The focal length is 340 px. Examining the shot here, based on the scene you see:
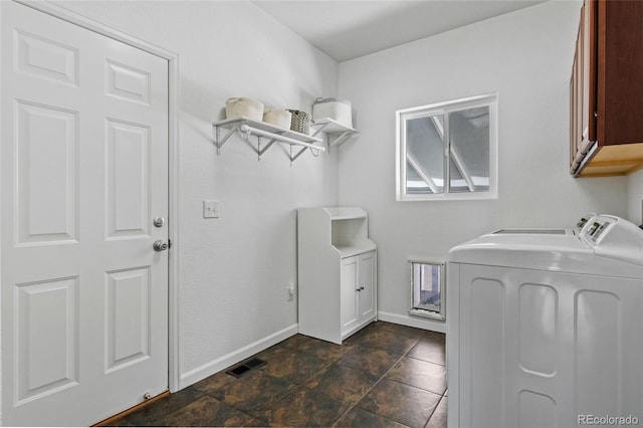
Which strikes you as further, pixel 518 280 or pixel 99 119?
pixel 99 119

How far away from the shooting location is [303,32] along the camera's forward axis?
117 inches

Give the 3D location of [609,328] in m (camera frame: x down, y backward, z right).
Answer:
(0.42, -1.25, 1.05)

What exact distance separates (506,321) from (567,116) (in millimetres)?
1826

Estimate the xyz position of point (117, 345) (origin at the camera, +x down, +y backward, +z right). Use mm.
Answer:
(682, -1781, -1063)

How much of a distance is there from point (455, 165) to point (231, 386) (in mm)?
2463

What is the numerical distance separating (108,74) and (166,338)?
1469 millimetres

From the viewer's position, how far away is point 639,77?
42.6 inches

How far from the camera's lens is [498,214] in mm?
2725

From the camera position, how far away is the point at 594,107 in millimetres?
1193

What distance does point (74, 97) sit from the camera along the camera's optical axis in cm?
161

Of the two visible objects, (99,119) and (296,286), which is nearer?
(99,119)

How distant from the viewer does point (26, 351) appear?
1.47 metres

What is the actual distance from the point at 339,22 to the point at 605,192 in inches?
92.0

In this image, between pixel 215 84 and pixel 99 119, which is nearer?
pixel 99 119

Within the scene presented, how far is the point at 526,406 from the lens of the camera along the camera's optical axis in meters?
1.40

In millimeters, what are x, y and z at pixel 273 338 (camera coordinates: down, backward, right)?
(980, -2705, -377)

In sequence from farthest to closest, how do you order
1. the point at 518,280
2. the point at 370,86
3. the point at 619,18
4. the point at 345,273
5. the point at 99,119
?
the point at 370,86, the point at 345,273, the point at 99,119, the point at 518,280, the point at 619,18

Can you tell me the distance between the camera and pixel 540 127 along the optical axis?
8.37ft

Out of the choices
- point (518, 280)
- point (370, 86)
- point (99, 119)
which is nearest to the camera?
point (518, 280)

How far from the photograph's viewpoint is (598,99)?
3.81ft

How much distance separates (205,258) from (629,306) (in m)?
2.08

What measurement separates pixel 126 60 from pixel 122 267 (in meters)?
1.09
